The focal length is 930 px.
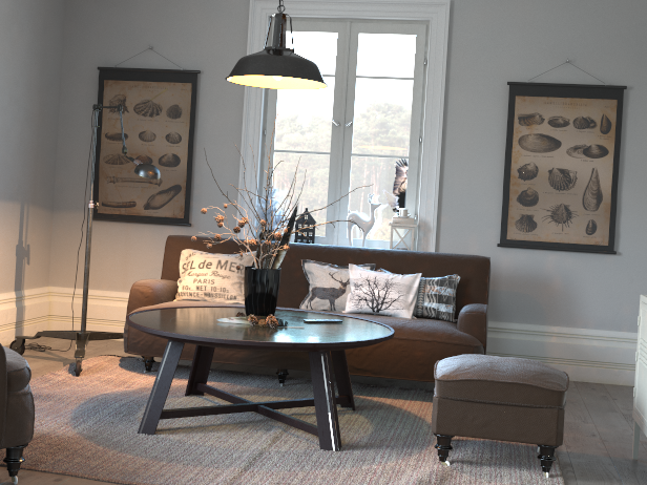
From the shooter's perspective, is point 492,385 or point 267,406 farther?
point 267,406

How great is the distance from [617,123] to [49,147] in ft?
13.3

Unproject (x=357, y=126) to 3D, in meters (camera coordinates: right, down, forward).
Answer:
(0.24, -0.83, 6.62)

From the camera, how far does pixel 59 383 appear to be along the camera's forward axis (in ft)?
16.8

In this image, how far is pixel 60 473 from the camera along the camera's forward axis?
357 cm

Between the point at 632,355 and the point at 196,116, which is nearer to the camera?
the point at 632,355

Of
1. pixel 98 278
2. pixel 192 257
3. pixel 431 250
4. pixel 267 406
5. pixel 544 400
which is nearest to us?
pixel 544 400

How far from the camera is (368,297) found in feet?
18.5

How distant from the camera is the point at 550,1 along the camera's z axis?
20.7 ft

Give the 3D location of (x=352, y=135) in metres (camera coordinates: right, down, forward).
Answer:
(0.21, -0.76, 6.63)

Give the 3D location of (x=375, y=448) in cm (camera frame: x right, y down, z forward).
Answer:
(23, 92, 418)

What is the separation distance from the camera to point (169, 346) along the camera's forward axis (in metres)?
4.26

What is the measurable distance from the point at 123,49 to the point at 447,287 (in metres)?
3.05

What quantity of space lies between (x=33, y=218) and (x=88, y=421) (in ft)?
9.08

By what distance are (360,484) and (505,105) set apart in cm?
353

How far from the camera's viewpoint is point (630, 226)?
20.5 ft

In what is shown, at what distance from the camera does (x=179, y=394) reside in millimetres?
5071

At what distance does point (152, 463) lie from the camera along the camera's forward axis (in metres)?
3.74

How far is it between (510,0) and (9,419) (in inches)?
177

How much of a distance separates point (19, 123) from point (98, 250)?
1110 mm

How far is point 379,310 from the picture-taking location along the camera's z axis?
5616mm

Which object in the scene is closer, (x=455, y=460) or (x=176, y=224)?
(x=455, y=460)

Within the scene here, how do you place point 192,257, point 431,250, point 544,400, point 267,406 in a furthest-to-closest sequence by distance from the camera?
1. point 431,250
2. point 192,257
3. point 267,406
4. point 544,400
